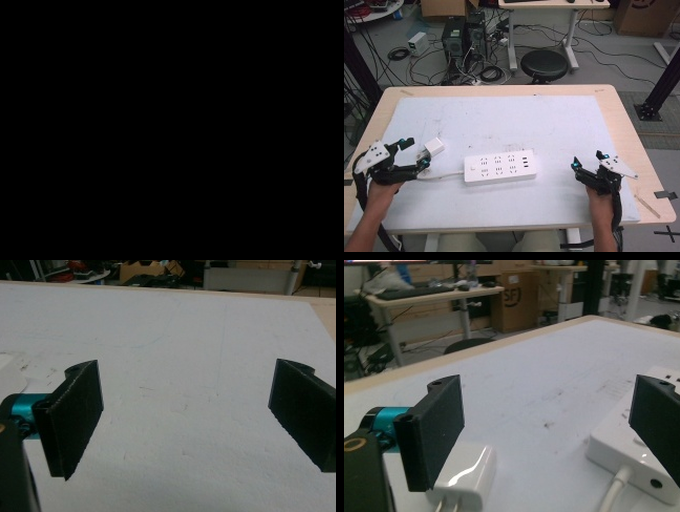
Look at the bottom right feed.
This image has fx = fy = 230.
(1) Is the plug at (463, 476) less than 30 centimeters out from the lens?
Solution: yes
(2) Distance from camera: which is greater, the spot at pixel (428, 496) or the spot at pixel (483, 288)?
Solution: the spot at pixel (483, 288)
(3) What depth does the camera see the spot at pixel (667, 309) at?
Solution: ~356.6 centimeters
